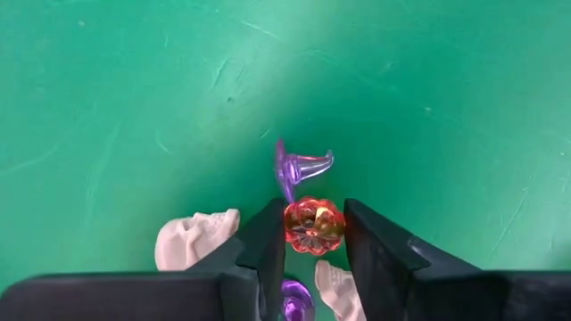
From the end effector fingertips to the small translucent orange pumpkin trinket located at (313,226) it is 1.2 centimeters.
